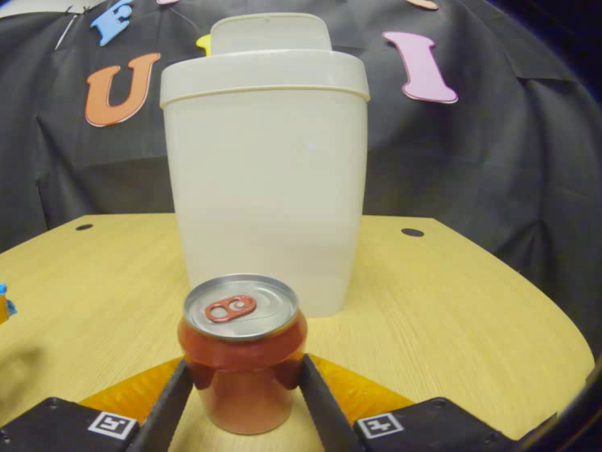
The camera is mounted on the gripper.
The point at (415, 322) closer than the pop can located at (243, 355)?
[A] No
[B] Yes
A

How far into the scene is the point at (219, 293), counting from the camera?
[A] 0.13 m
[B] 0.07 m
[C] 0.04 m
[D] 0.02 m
A

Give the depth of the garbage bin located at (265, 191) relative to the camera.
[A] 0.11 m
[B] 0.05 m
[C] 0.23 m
C

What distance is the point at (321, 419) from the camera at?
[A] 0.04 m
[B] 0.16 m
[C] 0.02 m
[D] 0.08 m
D

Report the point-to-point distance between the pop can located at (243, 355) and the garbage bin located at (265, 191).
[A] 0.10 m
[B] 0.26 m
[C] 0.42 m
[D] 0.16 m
D

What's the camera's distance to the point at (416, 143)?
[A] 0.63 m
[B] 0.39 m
A

